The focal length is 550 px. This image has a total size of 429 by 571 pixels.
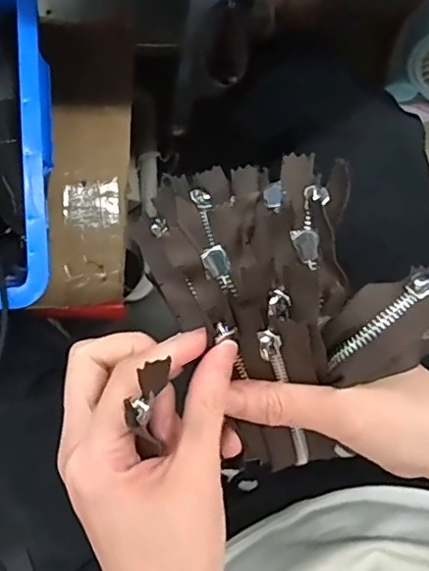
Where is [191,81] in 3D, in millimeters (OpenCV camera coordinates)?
(-32, -293, 758)

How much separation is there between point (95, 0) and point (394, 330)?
0.78m

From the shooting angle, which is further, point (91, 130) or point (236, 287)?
point (91, 130)

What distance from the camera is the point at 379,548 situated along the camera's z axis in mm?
385

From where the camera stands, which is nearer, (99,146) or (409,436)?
(409,436)

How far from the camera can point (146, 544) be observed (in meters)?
0.23

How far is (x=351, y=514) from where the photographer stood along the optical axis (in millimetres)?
420

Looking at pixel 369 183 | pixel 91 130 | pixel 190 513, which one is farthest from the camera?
pixel 91 130

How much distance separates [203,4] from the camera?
567mm

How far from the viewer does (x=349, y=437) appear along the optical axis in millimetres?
265

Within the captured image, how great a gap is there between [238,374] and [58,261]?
1.497ft

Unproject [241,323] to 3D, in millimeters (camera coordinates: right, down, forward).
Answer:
(11, 15, 258)

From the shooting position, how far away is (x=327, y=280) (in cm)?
25.7

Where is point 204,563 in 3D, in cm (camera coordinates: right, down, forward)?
(-0.6, 10.6, 23.8)

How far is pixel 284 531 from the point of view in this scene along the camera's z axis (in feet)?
1.38

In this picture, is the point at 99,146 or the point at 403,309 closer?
the point at 403,309

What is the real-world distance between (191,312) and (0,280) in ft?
0.86

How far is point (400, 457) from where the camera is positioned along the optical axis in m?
0.27

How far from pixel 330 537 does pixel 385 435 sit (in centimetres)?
16.7

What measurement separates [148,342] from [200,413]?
0.127 ft

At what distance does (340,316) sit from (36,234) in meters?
0.30

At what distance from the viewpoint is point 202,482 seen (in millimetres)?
242

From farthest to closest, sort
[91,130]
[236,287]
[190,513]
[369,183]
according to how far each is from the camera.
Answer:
1. [91,130]
2. [369,183]
3. [236,287]
4. [190,513]
